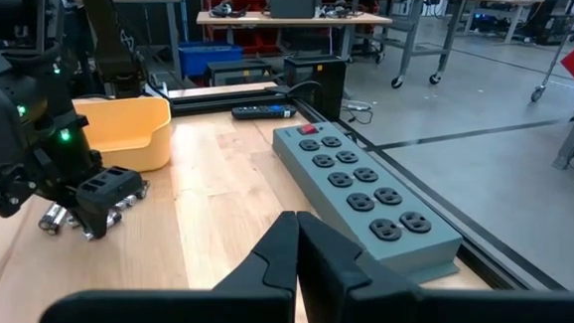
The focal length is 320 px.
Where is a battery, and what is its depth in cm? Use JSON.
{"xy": [52, 212], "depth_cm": 40.1}
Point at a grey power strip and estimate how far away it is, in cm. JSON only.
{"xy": [392, 225], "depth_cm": 34.6}
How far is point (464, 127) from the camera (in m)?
2.56
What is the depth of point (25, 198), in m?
0.30
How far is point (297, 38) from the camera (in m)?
3.15
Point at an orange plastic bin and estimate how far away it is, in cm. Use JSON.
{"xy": [127, 131], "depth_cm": 58.9}
